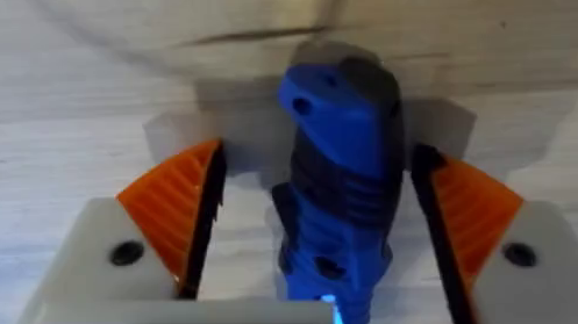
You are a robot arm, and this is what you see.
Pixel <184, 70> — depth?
Around 16.6 centimeters
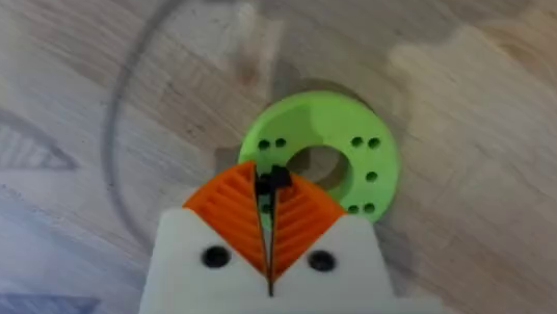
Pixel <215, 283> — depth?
Around 12.9 centimeters
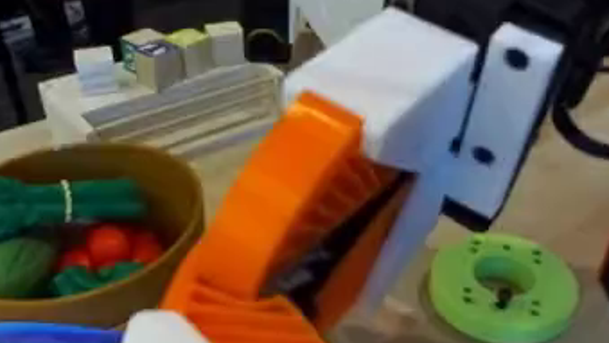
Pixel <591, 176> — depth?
Around 53.2 centimeters
